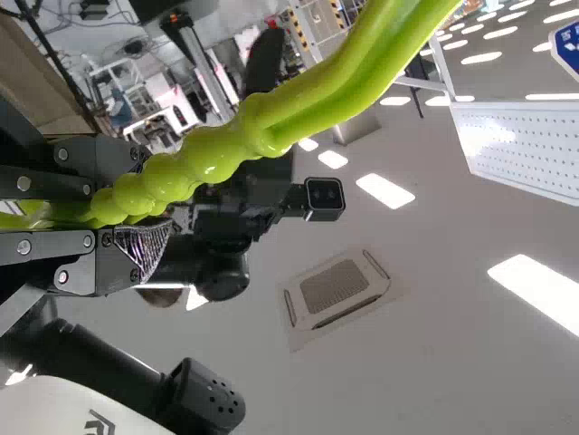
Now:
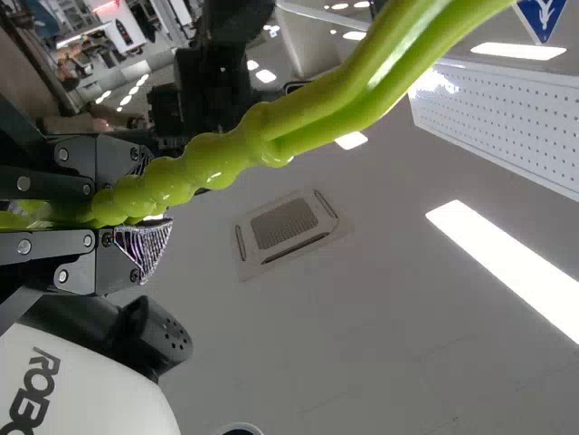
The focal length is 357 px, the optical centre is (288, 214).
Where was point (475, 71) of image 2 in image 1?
[531, 110]
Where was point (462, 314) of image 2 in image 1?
[548, 387]
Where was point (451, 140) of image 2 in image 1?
[511, 185]
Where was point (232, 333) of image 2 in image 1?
[284, 407]
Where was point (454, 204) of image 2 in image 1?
[519, 259]
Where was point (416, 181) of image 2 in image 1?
[471, 236]
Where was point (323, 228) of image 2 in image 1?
[375, 290]
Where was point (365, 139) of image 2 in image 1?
[412, 196]
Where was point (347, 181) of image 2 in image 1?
[397, 240]
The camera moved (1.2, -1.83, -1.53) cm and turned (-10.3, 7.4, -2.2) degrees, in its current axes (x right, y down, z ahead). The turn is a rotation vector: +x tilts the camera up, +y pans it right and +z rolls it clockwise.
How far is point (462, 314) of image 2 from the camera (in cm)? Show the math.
Match in image 1: (548, 387)
Lens distortion: small
Corrected for the turn = (548, 387) rotated by (10.3, -7.4, 2.2) degrees = (465, 311)
Parallax in x = 465 - 462 = 3 px, too small to triangulate
Depth ≈ 187.9 cm
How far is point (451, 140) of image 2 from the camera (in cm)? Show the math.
Match in image 1: (511, 185)
Lens distortion: small
Corrected for the turn = (511, 185) rotated by (10.3, -7.4, 2.2) degrees = (459, 131)
Parallax in y = 131 - 140 = -9 px, too small to triangulate
Depth ≈ 79.3 cm
